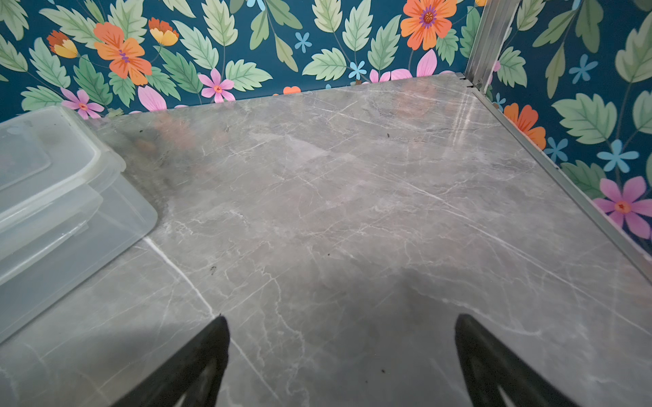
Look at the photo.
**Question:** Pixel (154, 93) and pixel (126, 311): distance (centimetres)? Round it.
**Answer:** about 36 cm

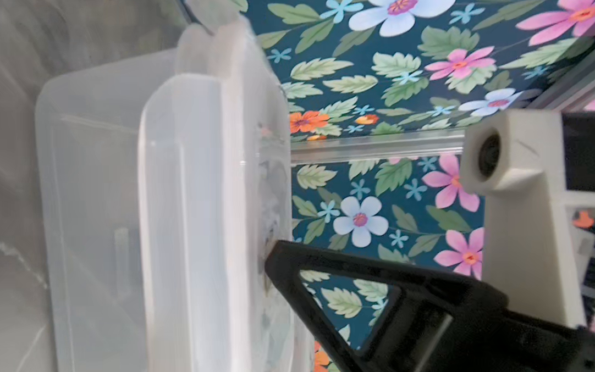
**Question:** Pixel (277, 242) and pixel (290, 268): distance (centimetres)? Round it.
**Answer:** about 1 cm

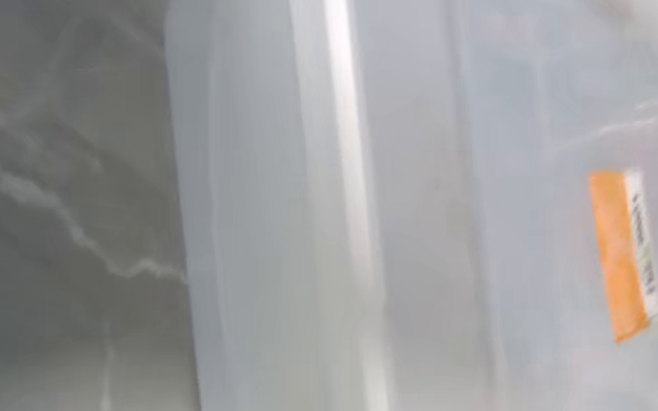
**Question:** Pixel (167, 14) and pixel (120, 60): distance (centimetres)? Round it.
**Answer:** about 2 cm

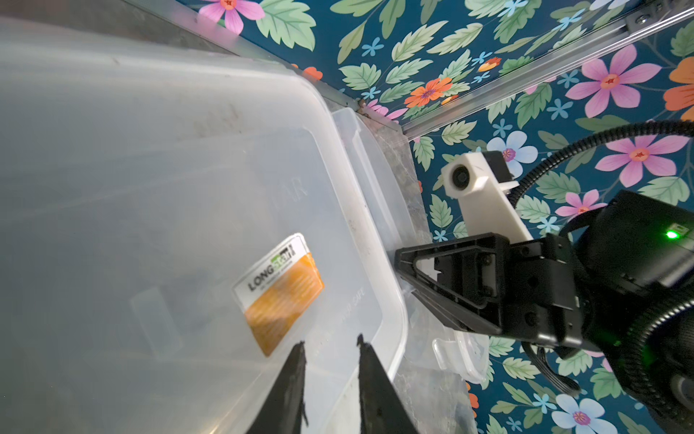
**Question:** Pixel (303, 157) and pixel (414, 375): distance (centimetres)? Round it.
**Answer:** about 29 cm

